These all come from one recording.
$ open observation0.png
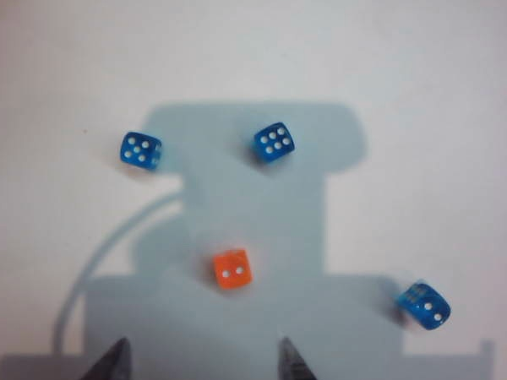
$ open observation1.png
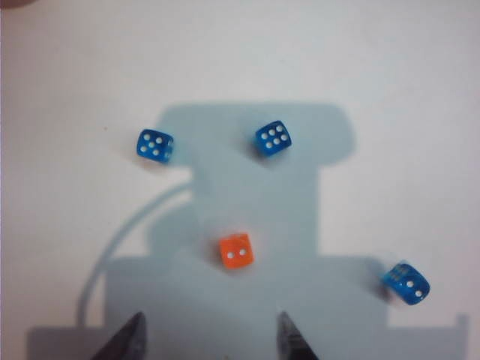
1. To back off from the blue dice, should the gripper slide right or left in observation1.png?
left
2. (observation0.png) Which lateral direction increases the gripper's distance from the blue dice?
left
